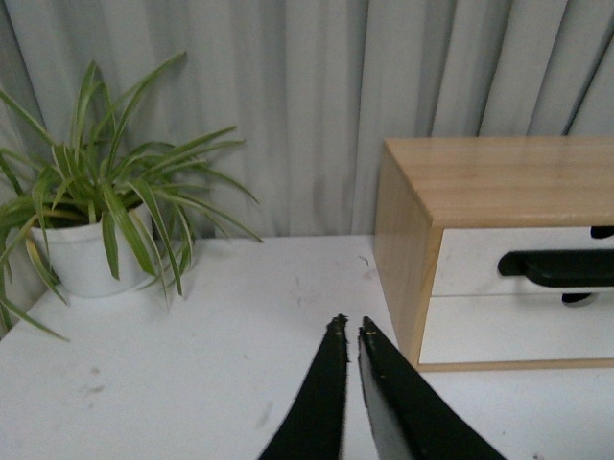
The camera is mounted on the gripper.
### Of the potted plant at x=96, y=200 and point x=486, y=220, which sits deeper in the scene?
The potted plant at x=96, y=200

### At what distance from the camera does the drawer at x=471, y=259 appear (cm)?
36 cm

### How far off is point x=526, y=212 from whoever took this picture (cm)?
35 cm

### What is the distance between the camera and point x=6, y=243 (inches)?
21 in

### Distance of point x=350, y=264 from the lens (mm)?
642 mm

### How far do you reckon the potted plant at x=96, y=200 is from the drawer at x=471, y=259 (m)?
0.49 m

